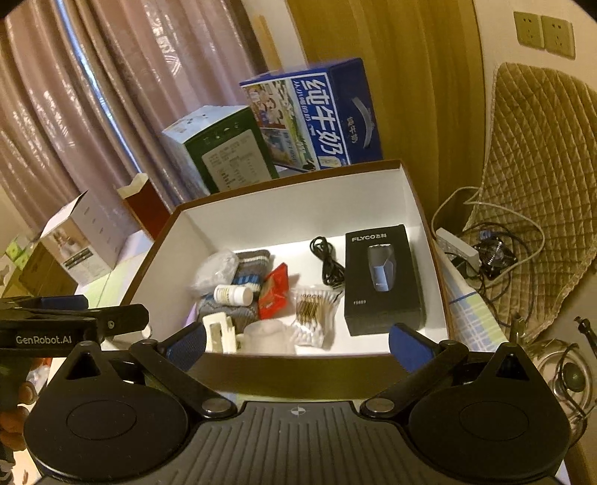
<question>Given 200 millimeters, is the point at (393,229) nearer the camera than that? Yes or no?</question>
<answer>no</answer>
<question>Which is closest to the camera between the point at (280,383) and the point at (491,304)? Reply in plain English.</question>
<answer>Between the point at (280,383) and the point at (491,304), the one more in the foreground is the point at (280,383).</answer>
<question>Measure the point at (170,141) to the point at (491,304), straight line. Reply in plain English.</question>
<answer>The real-world distance between the point at (170,141) and the point at (491,304) is approximately 827 millimeters.</answer>
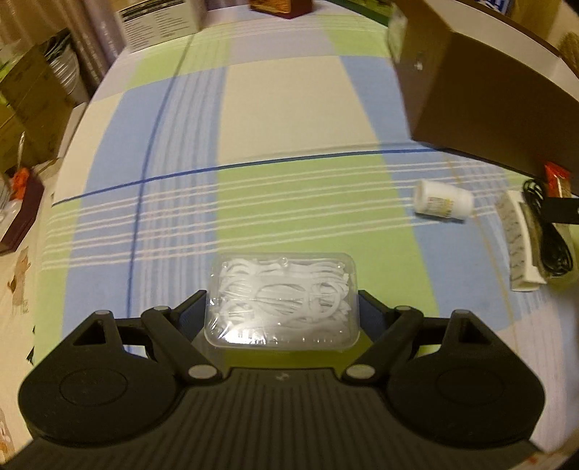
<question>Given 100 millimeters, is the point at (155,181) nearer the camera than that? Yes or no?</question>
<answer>no</answer>
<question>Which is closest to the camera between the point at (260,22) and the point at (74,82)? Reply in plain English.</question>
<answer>Between the point at (260,22) and the point at (74,82), the one more in the foreground is the point at (260,22).</answer>
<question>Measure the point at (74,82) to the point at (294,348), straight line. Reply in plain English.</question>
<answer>The real-world distance between the point at (74,82) and the point at (294,348) is approximately 1432 millimeters.</answer>
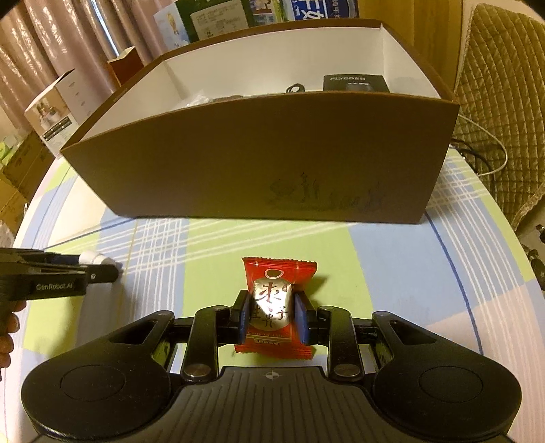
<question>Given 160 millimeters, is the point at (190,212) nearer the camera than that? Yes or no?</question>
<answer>no</answer>
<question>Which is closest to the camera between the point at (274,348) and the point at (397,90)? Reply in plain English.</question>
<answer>Between the point at (274,348) and the point at (397,90), the one more in the foreground is the point at (274,348).</answer>
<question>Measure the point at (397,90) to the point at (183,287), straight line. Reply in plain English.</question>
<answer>The real-world distance between the point at (397,90) and the point at (183,287) is approximately 299 millimeters.</answer>
